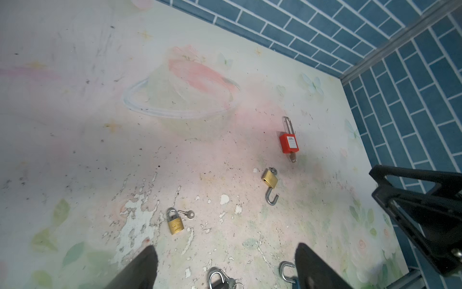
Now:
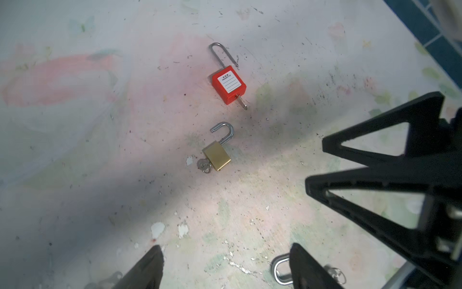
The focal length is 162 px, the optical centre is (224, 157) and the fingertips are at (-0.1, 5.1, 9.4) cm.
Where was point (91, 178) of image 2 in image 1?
[199, 143]
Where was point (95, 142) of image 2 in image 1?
[209, 124]
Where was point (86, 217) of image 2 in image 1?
[187, 164]
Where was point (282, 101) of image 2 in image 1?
[310, 170]
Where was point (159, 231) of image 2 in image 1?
[225, 201]
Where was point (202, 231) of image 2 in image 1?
[248, 217]
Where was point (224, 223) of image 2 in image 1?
[262, 220]
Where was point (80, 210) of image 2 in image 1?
[185, 158]
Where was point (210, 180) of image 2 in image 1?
[262, 189]
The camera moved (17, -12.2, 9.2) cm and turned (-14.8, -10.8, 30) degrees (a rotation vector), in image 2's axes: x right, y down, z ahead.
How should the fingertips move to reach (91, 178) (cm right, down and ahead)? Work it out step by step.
Match in image 1: (199, 143)
Lens distortion: small
Corrected for the turn = (199, 143) rotated by (14.8, 10.8, -30) degrees = (213, 109)
Shift in x = 213 - 91 = 122 px
Pixels from centre = 213 - 224 = -11 px
Depth = (focal length · move right - pixels from centre · move ahead) / shift = (162 · 17 - (-11) · 9.2) / 122 = (2754 - (-101.2)) / 122 = 2855.2 / 122 = 23.4 cm
Right of the camera ≈ -19.3 cm
Down from the camera ≈ 2.7 cm
From the fingertips = (right, down, depth) - fingertips = (-19.3, 2.7, 23.4) - (-0.1, 5.1, 9.4) = (-19.2, -2.4, 14.0) cm
Would closing now pinch that exact spot? no
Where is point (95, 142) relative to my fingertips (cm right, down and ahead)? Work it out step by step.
Match in image 1: (209, 124)
Lens distortion: small
Corrected for the turn = (209, 124) rotated by (14.8, 10.8, -30) degrees = (211, 85)
Shift in x = 211 - 95 = 116 px
Pixels from centre = 211 - 224 = -13 px
Depth = (focal length · move right - pixels from centre · move ahead) / shift = (162 · 17 - (-13) · 9.2) / 116 = (2754 - (-119.6)) / 116 = 2873.6 / 116 = 24.8 cm
Right of the camera = (x - centre x) · depth / focal length = (95 - 224) · 24.8 / 162 = -19.7 cm
Down from the camera = (y - centre y) · depth / focal length = (142 - 157) · 24.8 / 162 = -2.3 cm
From the fingertips = (right, down, depth) - fingertips = (-19.7, -2.3, 24.8) - (-0.1, 5.1, 9.4) = (-19.6, -7.4, 15.4) cm
Would closing now pinch that exact spot? no
